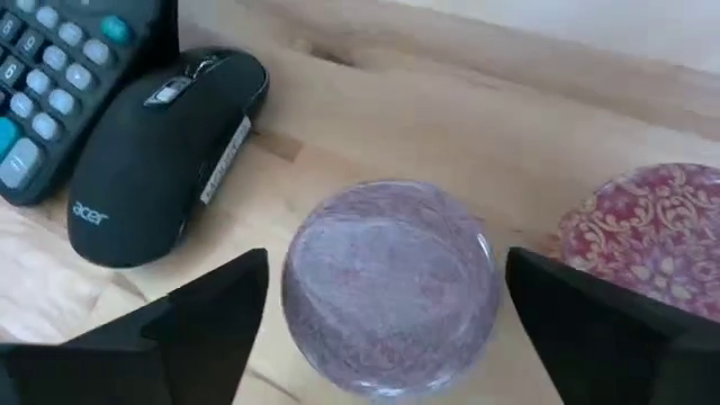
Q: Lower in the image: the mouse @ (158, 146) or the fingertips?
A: the fingertips
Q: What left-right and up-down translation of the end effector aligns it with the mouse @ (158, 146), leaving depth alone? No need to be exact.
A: left: 94 mm, up: 25 mm
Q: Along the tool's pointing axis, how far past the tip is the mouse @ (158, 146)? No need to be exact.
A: 54 mm
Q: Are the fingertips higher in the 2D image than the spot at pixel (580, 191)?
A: no
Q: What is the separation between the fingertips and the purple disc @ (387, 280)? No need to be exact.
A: 13 mm
